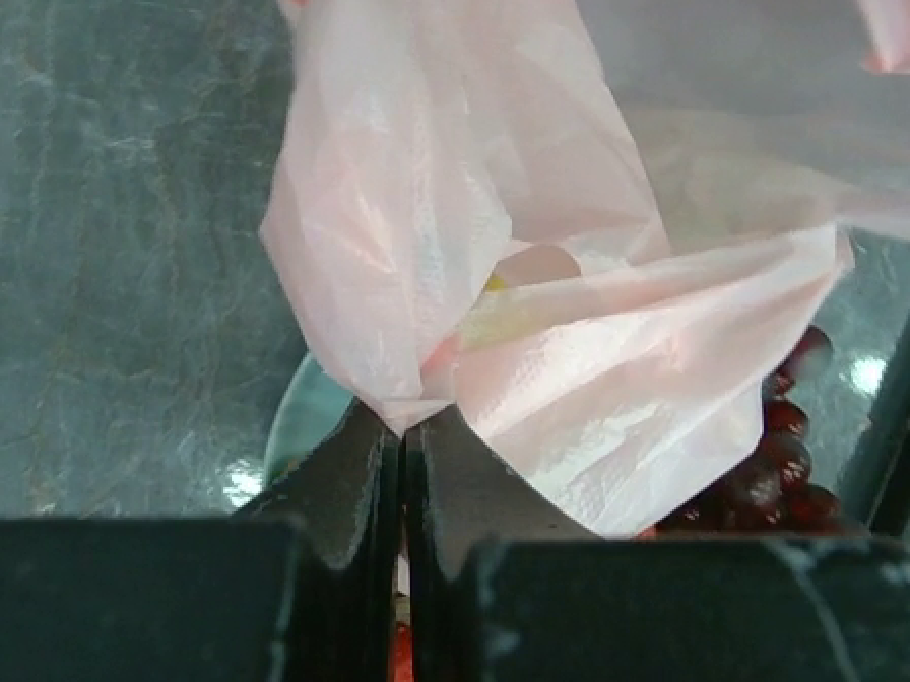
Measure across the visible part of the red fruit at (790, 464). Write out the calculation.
Actual span ≈ 2.1 cm
Edge pixels: (769, 433), (804, 484)
Apparent span = √((804 − 769)² + (484 − 433)²) = 62 px
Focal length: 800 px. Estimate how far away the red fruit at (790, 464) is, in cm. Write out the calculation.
Distance from the camera = focal length × actual span / apparent span = 800 × 2.1 / 62 = 27.1 cm
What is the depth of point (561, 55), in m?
0.187
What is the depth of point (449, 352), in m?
0.134
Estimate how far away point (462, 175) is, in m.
0.141
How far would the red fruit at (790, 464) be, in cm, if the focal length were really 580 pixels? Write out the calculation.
Distance from the camera = focal length × actual span / apparent span = 580 × 2.1 / 62 = 19.6 cm
